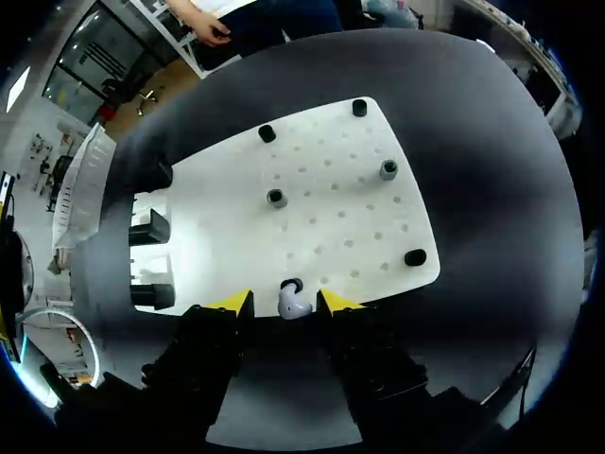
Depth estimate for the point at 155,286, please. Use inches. approximately 5.0 inches
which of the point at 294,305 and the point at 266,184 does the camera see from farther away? the point at 266,184
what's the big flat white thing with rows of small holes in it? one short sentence It's a white board with a grid of holes, lying on the dark table.
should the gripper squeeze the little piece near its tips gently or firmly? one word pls Gently
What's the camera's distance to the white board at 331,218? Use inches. approximately 5.1 inches
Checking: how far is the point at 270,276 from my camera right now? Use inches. approximately 5.2 inches
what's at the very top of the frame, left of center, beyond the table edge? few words a person's hand and dark-clothed lap
